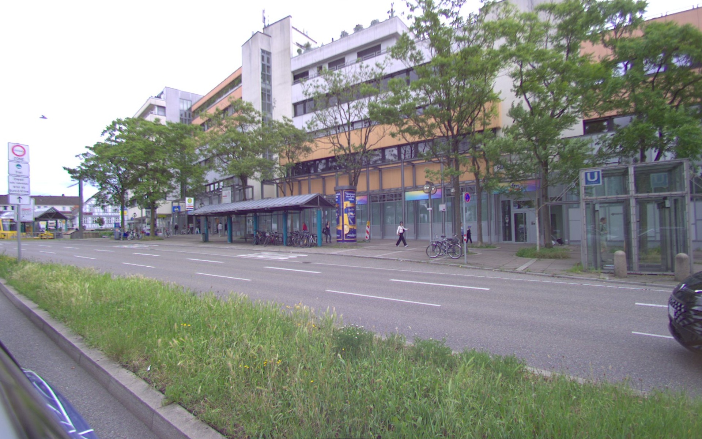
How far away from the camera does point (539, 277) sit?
39.7 ft

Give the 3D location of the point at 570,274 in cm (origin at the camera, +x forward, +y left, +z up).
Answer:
(1212, -747, -182)

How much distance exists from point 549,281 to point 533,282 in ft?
2.32

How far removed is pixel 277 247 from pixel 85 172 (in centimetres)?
2848

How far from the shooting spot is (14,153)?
1201cm

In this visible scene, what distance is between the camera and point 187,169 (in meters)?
38.6

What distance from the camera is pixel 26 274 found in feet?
28.5

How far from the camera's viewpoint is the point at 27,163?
12.3 m

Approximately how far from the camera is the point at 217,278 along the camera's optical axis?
11.3 metres

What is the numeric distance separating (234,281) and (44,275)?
435 centimetres

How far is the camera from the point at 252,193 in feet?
142

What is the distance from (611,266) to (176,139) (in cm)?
3816

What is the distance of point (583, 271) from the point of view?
40.4ft

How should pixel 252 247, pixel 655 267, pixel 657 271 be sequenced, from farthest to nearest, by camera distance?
pixel 252 247 > pixel 655 267 > pixel 657 271

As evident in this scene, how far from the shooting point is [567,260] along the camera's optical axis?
53.4 feet

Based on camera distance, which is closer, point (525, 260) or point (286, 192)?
point (525, 260)

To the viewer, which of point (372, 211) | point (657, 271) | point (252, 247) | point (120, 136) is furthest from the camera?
point (120, 136)

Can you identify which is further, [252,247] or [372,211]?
[372,211]

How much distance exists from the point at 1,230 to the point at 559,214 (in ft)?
246

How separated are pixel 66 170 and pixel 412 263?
41.3 metres

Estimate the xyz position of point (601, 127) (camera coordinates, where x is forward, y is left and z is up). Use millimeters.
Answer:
(29364, -20602, 7062)

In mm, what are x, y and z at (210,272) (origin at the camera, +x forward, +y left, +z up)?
(13093, 4847, -1884)

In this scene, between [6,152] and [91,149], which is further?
[91,149]
